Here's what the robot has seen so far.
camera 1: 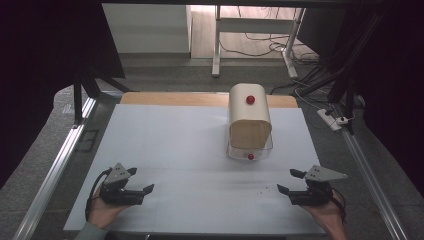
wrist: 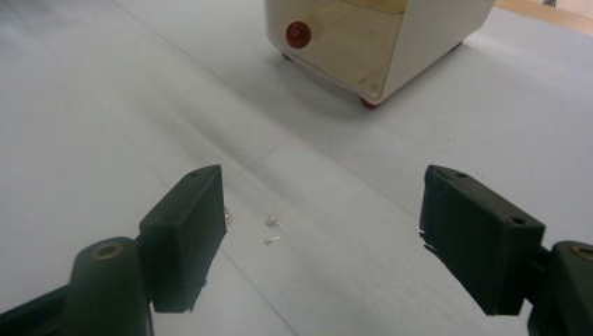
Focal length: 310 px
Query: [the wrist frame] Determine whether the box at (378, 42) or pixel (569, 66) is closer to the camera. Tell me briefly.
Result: Going with the box at (378, 42).
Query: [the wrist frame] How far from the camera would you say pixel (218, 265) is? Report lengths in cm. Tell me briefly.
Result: Pixel (218, 265) sits about 16.2 cm away.
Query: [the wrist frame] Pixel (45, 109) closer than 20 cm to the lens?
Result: nope
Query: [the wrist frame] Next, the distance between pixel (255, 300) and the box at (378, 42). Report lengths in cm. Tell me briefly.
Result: Best guess: 16.0 cm.
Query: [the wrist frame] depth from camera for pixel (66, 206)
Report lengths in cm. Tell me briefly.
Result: That's 18.6 cm.
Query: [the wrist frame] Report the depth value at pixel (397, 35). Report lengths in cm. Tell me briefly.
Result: Roughly 17.3 cm.
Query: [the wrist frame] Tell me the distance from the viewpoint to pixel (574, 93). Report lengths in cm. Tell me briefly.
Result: I'd say 24.7 cm.
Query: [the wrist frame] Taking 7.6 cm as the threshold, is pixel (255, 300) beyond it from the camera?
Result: yep
